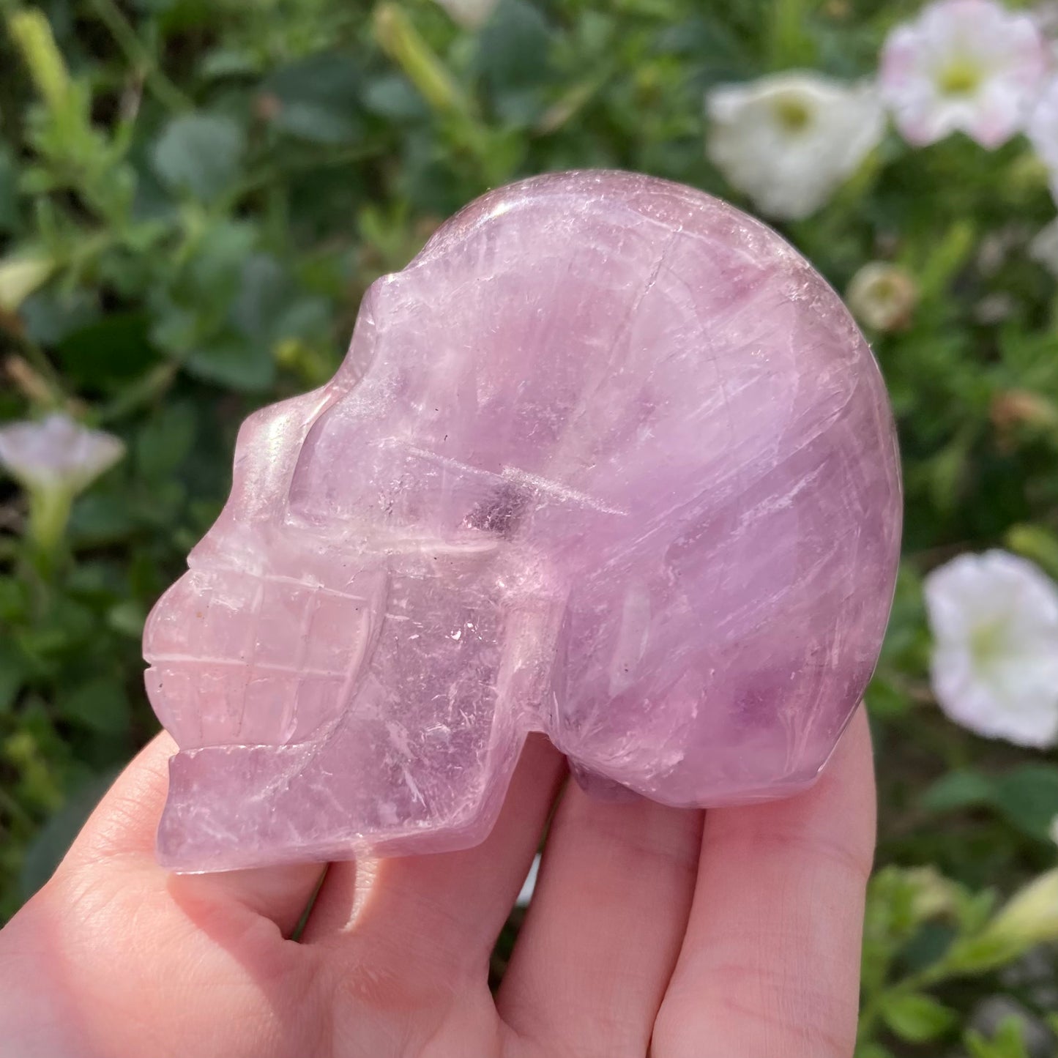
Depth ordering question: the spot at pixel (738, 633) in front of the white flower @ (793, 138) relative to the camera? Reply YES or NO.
YES
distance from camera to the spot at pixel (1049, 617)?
454 millimetres
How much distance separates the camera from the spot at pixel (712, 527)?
362 millimetres
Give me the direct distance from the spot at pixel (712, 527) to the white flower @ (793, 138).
162 millimetres
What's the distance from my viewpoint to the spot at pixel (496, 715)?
369 millimetres
